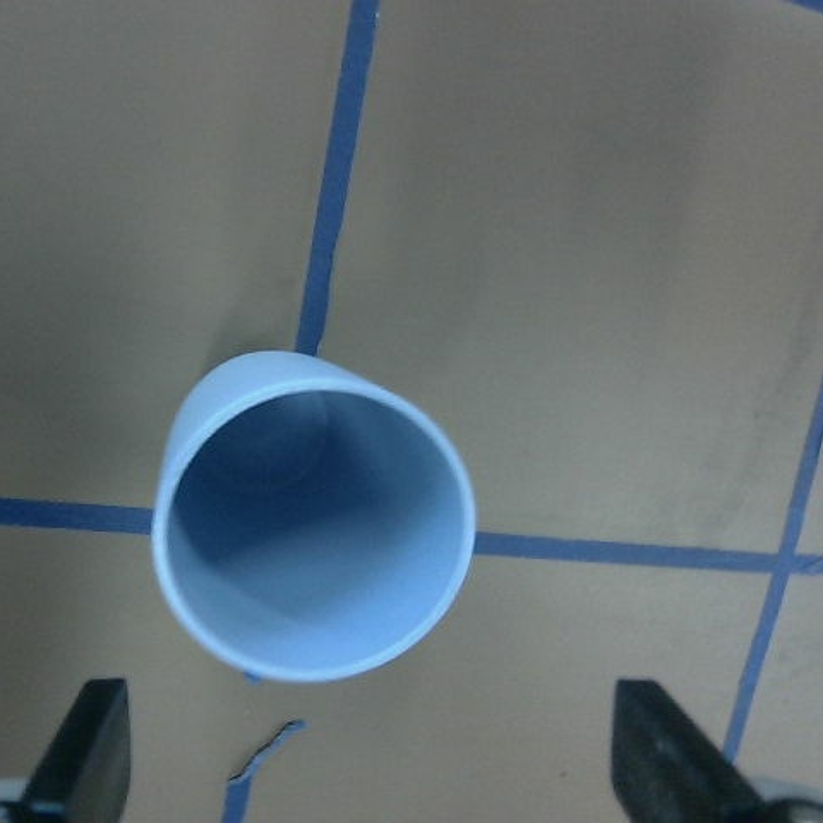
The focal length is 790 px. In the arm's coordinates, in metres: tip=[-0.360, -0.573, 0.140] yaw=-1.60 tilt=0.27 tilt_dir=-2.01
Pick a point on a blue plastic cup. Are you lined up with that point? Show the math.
Blue plastic cup: at (292, 467)
Where the gripper would land: (244, 496)
Error right in the image ≈ 0.020 m
Error up in the image ≈ 0.008 m
Image right, in the arm's axes = (cos(yaw), sin(yaw)) = (cos(-1.60), sin(-1.60)) = (-0.029, -1.000)
Image up, in the arm's axes = (-sin(yaw), cos(yaw)) = (1.000, -0.029)
Move = error right × image right + error up × image up = 0.020 × (-0.029, -1.000) + 0.008 × (1.000, -0.029) = (0.007, -0.020) m
Target = tip + move = (-0.360, -0.573) + (0.007, -0.020) = (-0.353, -0.593) m
Length of the move = √(0.007² + (-0.020)²) = 0.021 m
Lined up (within 0.02 m)? 0.021 ≥ 0.02, so no
